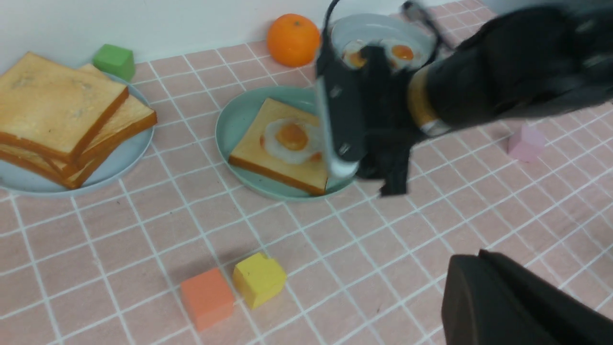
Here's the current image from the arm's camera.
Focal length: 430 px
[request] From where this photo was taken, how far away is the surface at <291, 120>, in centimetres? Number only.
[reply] 52.7
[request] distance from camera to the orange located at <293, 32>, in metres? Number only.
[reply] 0.599
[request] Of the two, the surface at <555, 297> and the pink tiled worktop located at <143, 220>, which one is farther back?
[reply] pink tiled worktop located at <143, 220>
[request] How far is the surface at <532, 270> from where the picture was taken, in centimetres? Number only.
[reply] 50.6
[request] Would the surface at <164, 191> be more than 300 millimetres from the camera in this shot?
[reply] yes
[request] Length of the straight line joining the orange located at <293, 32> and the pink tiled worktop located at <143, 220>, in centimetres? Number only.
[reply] 32.4
